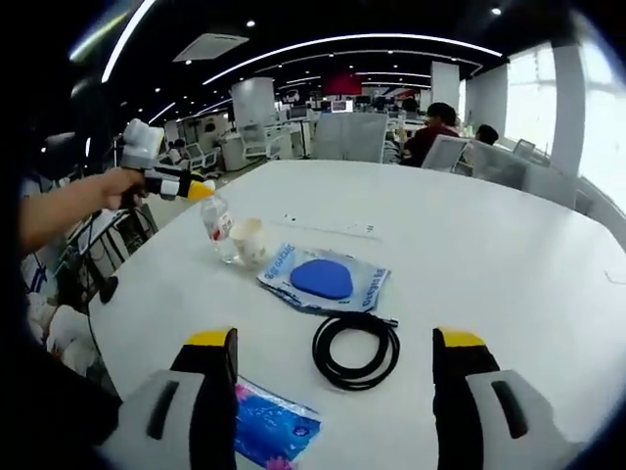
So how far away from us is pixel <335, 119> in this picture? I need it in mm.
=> 1083 millimeters
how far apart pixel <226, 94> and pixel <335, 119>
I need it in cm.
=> 581.0 centimeters
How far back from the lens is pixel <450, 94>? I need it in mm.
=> 3610 millimeters
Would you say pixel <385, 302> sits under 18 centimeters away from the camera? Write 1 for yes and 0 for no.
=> 0
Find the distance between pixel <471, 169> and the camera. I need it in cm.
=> 115.6 centimeters
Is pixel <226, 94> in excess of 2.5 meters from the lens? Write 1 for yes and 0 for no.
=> 1
